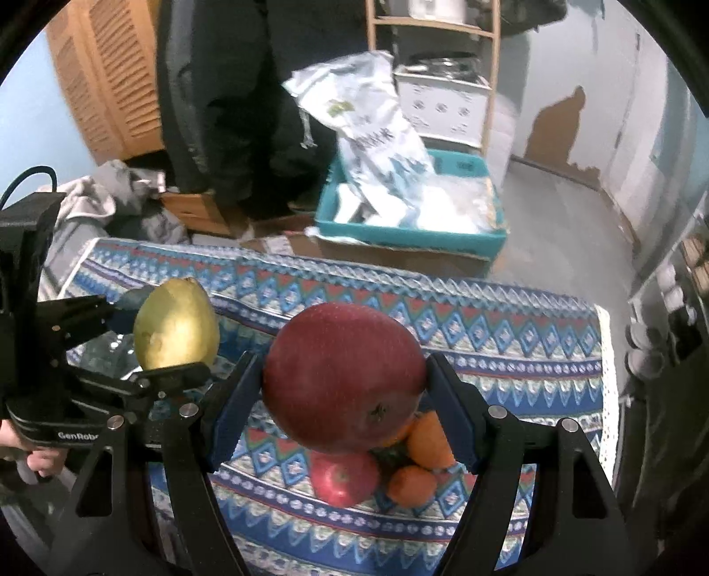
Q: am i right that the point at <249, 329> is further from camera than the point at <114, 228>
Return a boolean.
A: False
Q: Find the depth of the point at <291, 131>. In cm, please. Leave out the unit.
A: 52.8
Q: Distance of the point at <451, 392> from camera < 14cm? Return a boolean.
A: True
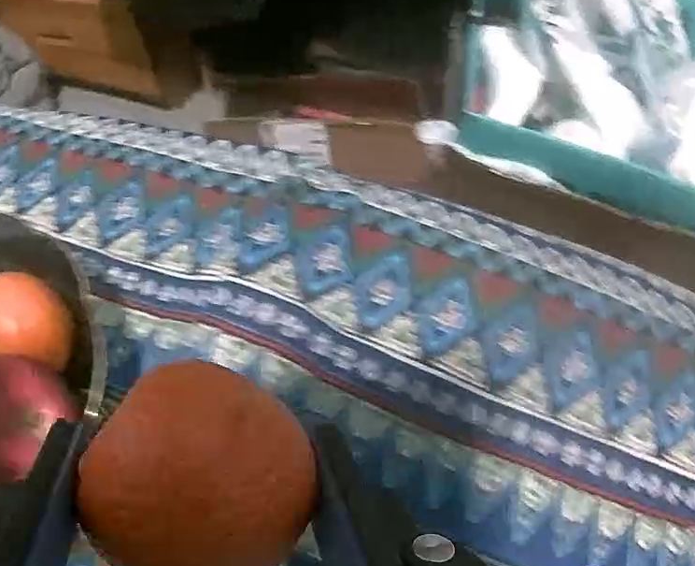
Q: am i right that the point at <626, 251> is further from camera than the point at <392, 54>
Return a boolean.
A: False
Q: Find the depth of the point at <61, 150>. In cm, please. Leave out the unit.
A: 35.0
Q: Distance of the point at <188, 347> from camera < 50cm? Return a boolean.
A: True
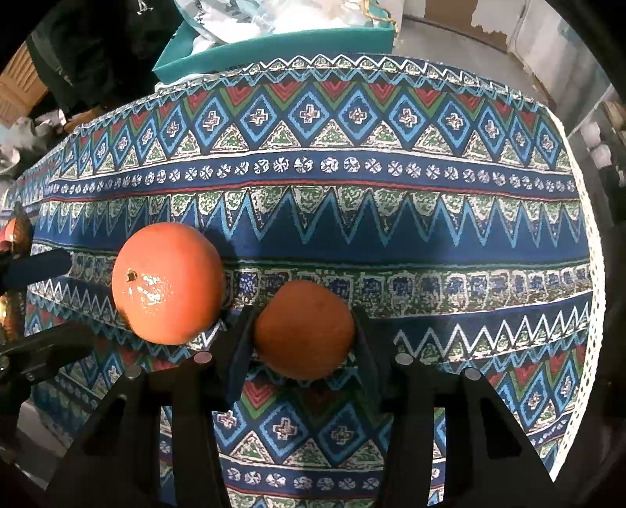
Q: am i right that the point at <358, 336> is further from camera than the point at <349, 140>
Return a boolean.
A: False
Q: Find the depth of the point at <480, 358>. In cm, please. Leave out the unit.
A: 10.6
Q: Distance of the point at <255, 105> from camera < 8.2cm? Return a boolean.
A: False
